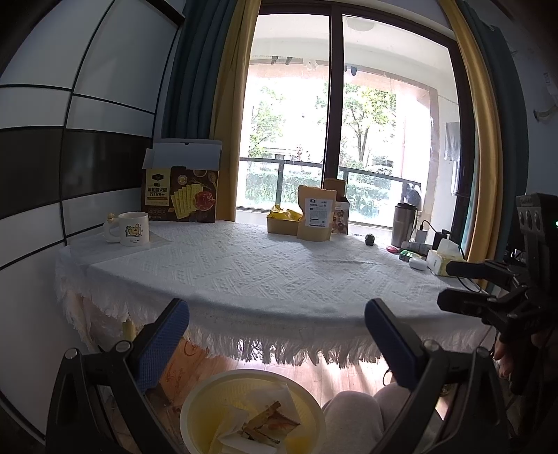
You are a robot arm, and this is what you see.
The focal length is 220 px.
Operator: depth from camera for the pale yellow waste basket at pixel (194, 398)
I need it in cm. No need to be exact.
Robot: Looks like 26 cm.
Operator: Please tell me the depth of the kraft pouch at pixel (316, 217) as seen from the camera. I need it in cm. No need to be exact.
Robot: About 72 cm.
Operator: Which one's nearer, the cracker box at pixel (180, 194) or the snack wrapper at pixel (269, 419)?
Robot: That's the snack wrapper.
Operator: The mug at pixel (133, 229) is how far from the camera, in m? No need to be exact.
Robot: Approximately 0.49 m.
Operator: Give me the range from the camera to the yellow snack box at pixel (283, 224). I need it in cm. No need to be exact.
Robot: 78 cm from the camera.
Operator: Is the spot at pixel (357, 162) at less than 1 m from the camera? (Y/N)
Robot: N
